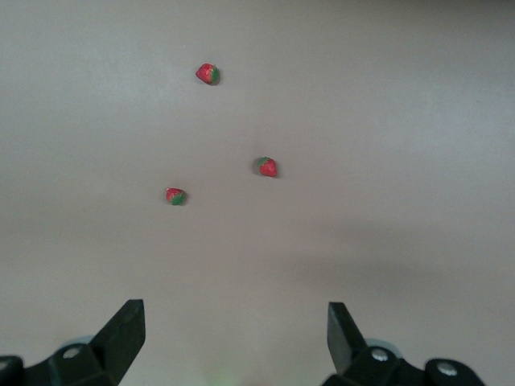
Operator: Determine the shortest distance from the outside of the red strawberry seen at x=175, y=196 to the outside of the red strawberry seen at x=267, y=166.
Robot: Around 14.5 cm
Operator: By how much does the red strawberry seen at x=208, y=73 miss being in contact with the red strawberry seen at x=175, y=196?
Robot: Around 19.4 cm
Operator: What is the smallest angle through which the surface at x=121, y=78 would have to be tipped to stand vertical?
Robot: Around 90 degrees
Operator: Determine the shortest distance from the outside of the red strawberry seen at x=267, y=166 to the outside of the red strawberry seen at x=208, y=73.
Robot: Around 15.4 cm
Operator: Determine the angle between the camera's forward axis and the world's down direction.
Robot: Around 11 degrees
